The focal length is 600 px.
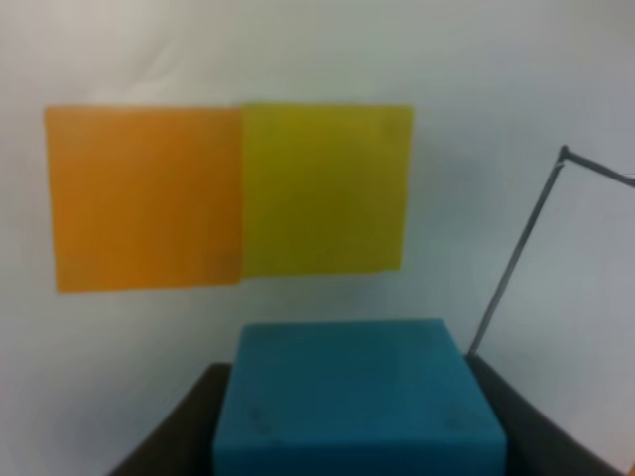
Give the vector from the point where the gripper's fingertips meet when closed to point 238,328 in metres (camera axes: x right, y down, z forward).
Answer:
(-0.028, -0.005, 0.060)

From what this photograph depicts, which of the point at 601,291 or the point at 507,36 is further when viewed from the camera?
the point at 601,291

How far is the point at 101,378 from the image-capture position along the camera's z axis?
0.359ft

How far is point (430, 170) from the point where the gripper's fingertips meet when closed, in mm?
84

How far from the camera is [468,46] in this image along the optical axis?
17.4cm

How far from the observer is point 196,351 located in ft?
0.58

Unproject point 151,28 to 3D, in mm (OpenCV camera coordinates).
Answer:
(-42, -55, 155)

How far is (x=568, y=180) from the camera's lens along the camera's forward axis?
19.0cm

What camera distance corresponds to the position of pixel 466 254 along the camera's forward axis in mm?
189

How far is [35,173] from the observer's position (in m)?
0.16

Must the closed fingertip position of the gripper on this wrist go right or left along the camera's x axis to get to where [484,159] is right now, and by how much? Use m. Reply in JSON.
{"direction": "right", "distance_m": 0.047}

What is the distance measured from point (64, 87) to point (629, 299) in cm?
18.8

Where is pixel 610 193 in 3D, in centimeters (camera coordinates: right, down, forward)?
(9.5, -1.5, 19.4)

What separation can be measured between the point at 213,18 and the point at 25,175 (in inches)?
2.51

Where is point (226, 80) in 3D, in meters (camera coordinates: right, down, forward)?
(-0.024, -0.044, 0.162)

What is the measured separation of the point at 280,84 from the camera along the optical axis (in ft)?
0.54

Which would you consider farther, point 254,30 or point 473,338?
point 473,338

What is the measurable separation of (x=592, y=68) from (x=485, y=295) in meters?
0.08

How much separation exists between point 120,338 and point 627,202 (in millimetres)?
164

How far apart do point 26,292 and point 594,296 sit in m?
0.18

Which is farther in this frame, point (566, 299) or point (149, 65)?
point (566, 299)

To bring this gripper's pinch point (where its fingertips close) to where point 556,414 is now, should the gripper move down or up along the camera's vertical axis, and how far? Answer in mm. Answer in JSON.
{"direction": "down", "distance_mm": 29}

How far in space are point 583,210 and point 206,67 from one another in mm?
125

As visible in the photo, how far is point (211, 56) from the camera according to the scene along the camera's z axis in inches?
6.31

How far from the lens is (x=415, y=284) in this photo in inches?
7.36
